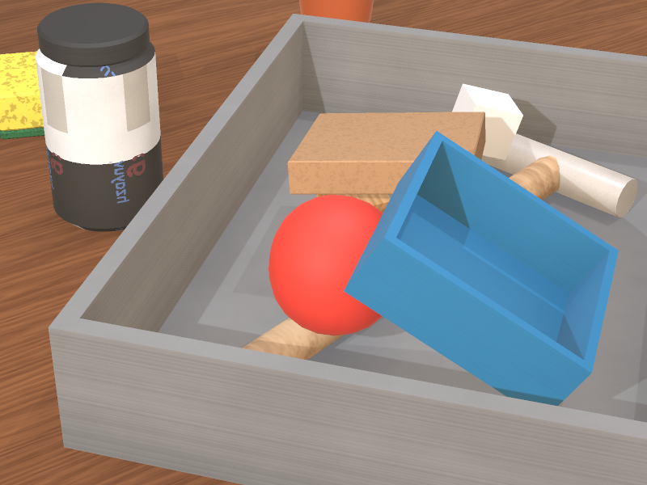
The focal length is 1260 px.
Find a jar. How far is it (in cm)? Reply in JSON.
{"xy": [99, 113], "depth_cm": 75.2}
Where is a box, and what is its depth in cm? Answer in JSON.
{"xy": [374, 149], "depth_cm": 72.8}
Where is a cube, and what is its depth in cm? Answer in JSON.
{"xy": [496, 117], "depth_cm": 81.6}
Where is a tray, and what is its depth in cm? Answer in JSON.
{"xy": [496, 262], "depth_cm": 66.4}
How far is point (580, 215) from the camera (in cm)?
82.3
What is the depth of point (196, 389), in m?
0.588
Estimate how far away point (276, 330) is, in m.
0.671
